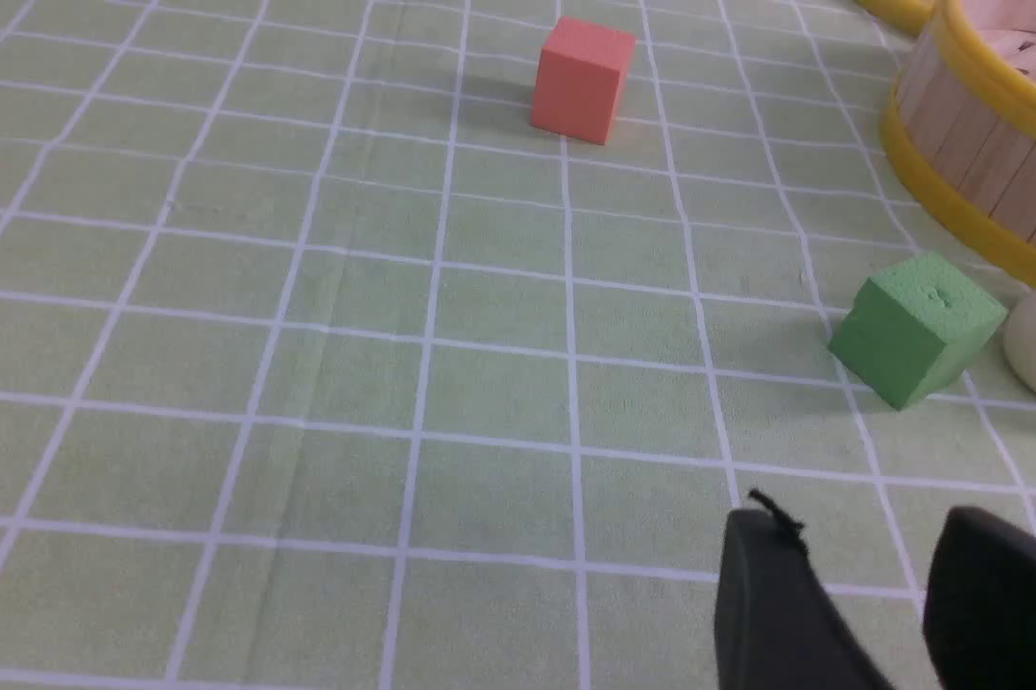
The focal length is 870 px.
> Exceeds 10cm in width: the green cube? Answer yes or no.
No
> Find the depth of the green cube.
27.7cm
